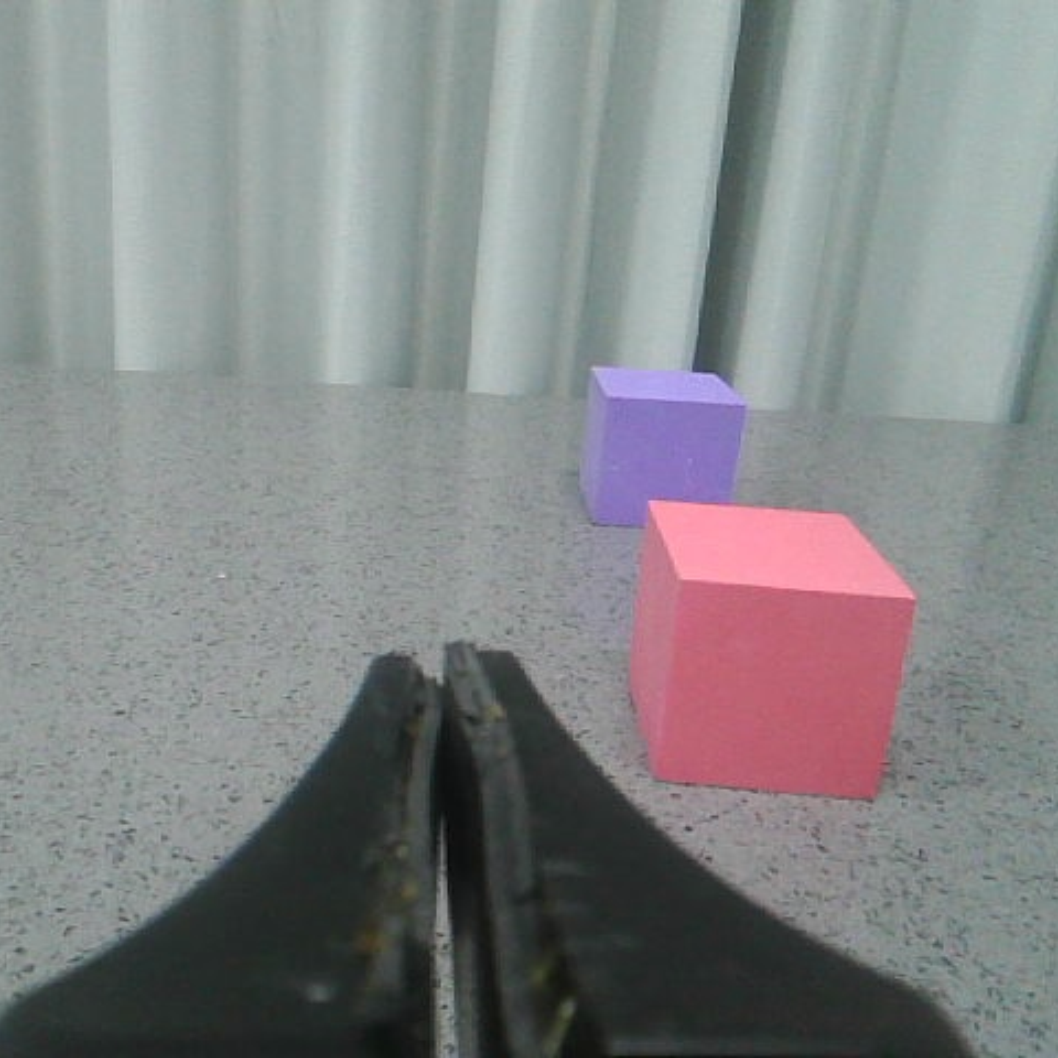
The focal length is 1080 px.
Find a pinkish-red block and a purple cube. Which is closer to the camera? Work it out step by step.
Pinkish-red block: pixel (772, 618), depth ≈ 28.1 cm
Purple cube: pixel (664, 430), depth ≈ 47.3 cm
Comparison: 28.1 < 47.3
Closer: pinkish-red block
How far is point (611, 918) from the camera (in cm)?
6.9
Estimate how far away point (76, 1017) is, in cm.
5.5
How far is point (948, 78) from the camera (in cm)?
67.5
